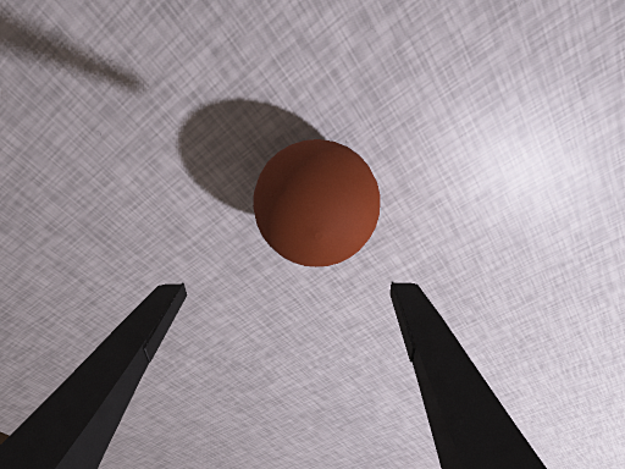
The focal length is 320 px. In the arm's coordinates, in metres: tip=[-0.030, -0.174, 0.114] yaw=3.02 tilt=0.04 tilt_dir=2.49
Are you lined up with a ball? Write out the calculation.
Ball: at (316, 203)
Where the gripper would land: (292, 213)
Error right in the picture: about 0.011 m
Error up in the picture: about 0.004 m
Picture right, in the arm's axes = (cos(yaw), sin(yaw)) = (cos(3.02), sin(3.02)) = (-0.993, 0.121)
Picture up, in the arm's axes = (-sin(yaw), cos(yaw)) = (-0.121, -0.993)
Move = error right * picture right + error up * picture up = 0.011 * (-0.993, 0.121) + 0.004 * (-0.121, -0.993) = (-0.011, -0.003) m
New position = tip + move = (-0.030, -0.174) + (-0.011, -0.003) = (-0.041, -0.177) m
Length of the move = sqrt((-0.011)^2 + (-0.003)^2) = 0.011 m
Lined up (within 0.02 m)? 0.011 < 0.02, so yes
